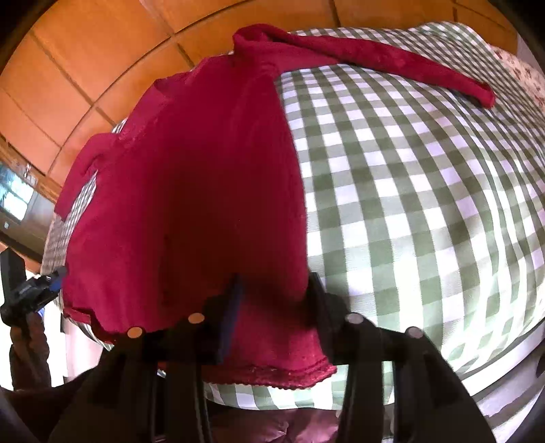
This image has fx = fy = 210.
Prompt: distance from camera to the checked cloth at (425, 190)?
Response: 12.0 centimeters

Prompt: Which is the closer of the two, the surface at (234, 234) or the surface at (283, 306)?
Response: The surface at (283, 306)

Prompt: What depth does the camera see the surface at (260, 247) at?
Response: 13.3 centimeters

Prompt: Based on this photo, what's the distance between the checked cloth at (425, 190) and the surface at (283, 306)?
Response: 12.6 centimeters

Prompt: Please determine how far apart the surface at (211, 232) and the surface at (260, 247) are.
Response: 3.8 centimeters

